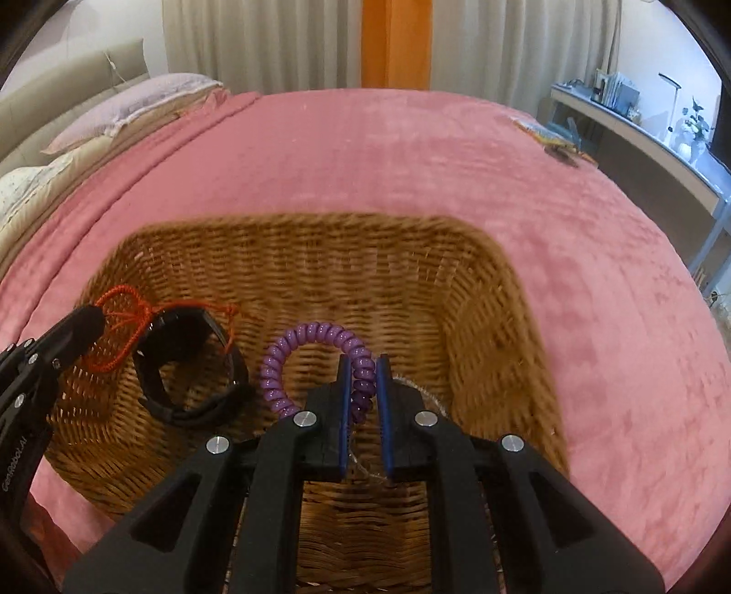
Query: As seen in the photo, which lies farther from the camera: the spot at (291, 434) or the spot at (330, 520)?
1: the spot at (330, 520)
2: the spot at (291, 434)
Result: 1: the spot at (330, 520)
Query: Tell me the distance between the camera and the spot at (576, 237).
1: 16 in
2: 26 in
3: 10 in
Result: 3: 10 in
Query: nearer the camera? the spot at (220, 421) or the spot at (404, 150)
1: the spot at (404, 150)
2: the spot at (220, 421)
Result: 2: the spot at (220, 421)
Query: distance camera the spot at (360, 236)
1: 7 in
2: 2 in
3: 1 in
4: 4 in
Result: 1: 7 in
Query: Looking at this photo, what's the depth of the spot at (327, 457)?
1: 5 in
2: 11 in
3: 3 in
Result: 3: 3 in
